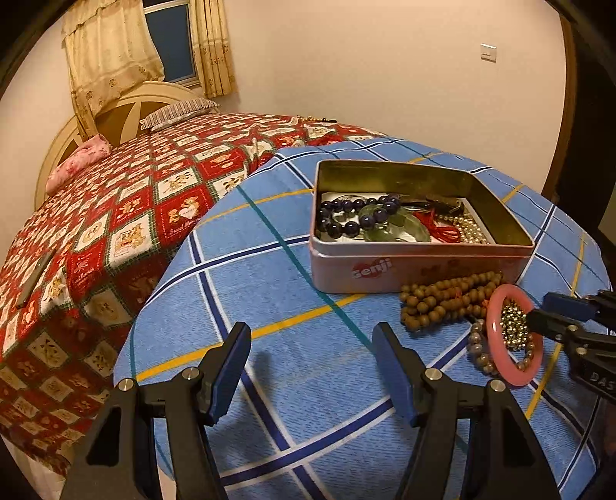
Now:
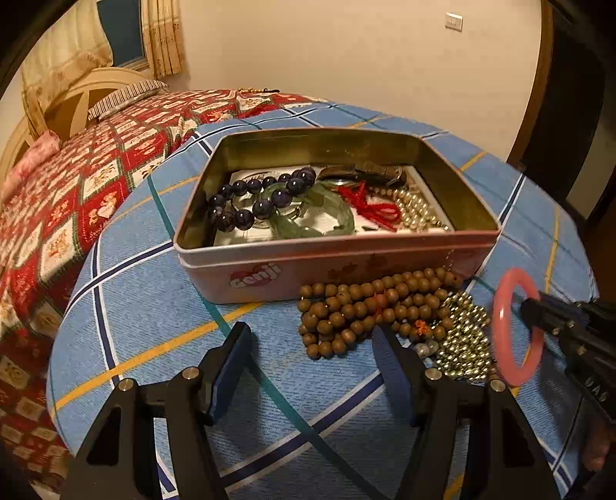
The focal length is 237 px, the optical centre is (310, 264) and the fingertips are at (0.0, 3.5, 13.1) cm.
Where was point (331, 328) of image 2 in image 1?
[427, 307]
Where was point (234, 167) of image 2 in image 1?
[325, 188]
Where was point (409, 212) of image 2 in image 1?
[466, 234]
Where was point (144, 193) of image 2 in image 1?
[237, 200]
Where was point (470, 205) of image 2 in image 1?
[511, 231]
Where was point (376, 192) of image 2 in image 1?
[440, 218]
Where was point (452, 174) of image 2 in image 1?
[497, 204]
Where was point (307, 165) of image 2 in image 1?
[385, 193]
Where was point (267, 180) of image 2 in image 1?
[358, 202]
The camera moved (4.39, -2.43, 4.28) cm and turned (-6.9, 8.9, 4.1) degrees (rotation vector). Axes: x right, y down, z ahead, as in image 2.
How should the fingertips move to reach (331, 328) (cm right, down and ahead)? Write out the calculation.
Same point in image 1: (427, 307)
Lens distortion: noticeable, but triangulation still works here
Without the rotation = (427, 307) rotated by (6.9, -8.9, -4.1) degrees = (385, 270)
Disparity in y = 270 - 328 = -58 px
Pixels from centre = 270 - 264 = 6 px
Depth = (focal length * move down - pixels from centre * move ahead) / disparity = (237 * (-2.43) - 6 * 4.28) / (-58) = (-575.91 - 25.68) / (-58) = -601.59 / (-58) = 10.4 cm
Right of the camera = (x - centre x) * depth / focal length = (331 - 310) * 10.4 / 237 = 0.9 cm
Down from the camera = (y - centre y) * depth / focal length = (328 - 264) * 10.4 / 237 = 2.8 cm
Offset = (right, down, depth) - fingertips = (0.9, 2.8, 10.4) - (0.0, 3.5, 13.1) = (0.9, -0.7, -2.7) cm
Between the fingers? maybe
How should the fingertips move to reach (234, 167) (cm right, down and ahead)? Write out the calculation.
Same point in image 1: (325, 188)
Lens distortion: too large to triangulate
Estimated depth: about 21.6 cm
Right of the camera: about -7.6 cm
Down from the camera: about -9.8 cm
Offset = (right, down, depth) - fingertips = (-7.6, -9.8, 21.6) - (0.0, 3.5, 13.1) = (-7.6, -13.3, 8.5) cm
Between the fingers? no
